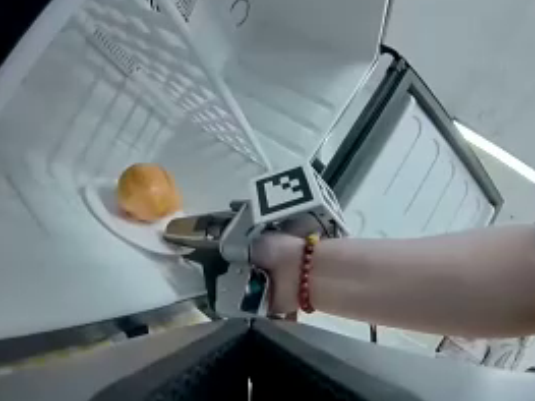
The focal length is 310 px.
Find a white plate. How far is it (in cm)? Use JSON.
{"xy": [102, 196], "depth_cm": 34.3}
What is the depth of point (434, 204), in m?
0.490
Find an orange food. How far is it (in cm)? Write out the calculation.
Pixel: (147, 190)
Edges: (119, 193), (177, 193)
Apparent size = 177 − 119 = 58 px
True size ≈ 6.9 cm
Depth = focal length × true size ÷ apparent size = 310 × 6.9 ÷ 58 = 36.9 cm
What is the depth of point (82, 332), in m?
0.175
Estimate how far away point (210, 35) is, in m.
0.435
